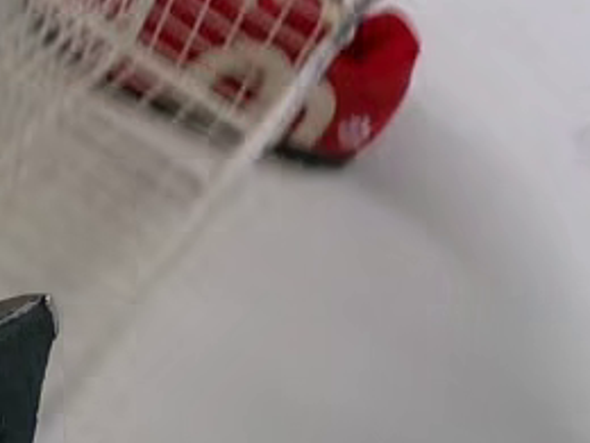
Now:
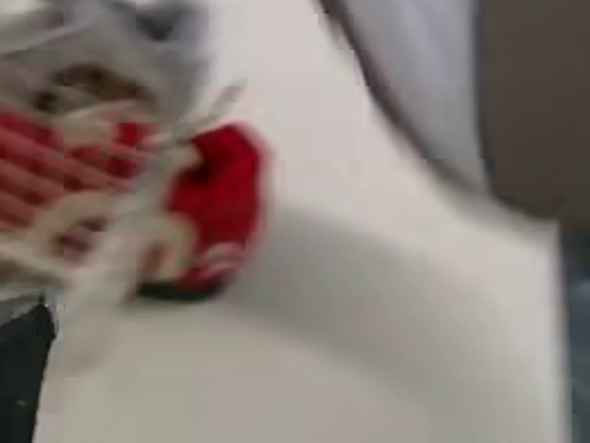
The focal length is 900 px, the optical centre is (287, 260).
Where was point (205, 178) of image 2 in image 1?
[358, 56]
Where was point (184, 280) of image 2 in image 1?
[318, 145]
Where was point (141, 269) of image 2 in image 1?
[285, 127]
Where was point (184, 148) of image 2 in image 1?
[349, 25]
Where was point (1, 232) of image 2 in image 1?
[177, 64]
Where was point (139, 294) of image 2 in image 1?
[276, 150]
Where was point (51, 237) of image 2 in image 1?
[219, 78]
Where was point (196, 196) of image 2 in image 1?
[347, 71]
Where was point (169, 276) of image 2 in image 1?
[306, 138]
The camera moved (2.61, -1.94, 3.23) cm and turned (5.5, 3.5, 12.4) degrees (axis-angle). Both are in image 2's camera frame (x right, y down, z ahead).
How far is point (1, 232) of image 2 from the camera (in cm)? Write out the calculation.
Same point in image 1: (177, 64)
Lens distortion: small
Corrected for the turn = (177, 64) rotated by (-5.5, -3.5, -12.4) degrees = (93, 184)
Disparity in x = 93 - 1 = 92 px
Pixels from centre = 93 - 287 = -194 px
Depth = (focal length × move right - pixels from centre × move ahead) / disparity = (900 × 2.61 - (-194) × 3.23) / 92 = (2349 - (-626.62)) / 92 = 2975.62 / 92 = 32.3 cm
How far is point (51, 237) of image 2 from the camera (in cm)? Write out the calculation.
Same point in image 1: (219, 78)
Lens distortion: small
Corrected for the turn = (219, 78) rotated by (-5.5, -3.5, -12.4) degrees = (137, 189)
Disparity in x = 137 - 51 = 86 px
Pixels from centre = 137 - 287 = -150 px
Depth = (focal length × move right - pixels from centre × move ahead) / disparity = (900 × 2.61 - (-150) × 3.23) / 86 = (2349 - (-484.5)) / 86 = 2833.5 / 86 = 32.9 cm
